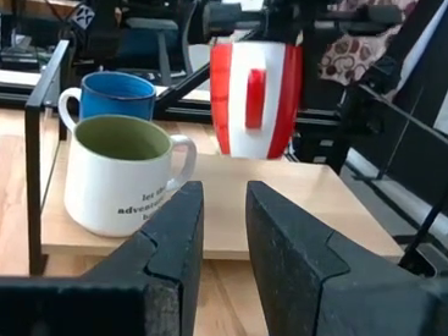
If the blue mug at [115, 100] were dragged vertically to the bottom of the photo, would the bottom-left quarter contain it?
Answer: yes
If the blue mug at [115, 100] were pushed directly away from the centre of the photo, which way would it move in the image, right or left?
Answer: left
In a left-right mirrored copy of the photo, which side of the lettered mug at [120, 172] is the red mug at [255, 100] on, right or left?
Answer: left
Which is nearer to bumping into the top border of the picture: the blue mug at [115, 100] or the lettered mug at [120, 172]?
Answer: the blue mug
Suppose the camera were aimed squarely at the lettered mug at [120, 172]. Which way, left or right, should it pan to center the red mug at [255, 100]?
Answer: right
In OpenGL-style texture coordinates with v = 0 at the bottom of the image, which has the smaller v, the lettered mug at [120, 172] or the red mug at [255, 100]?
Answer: the lettered mug
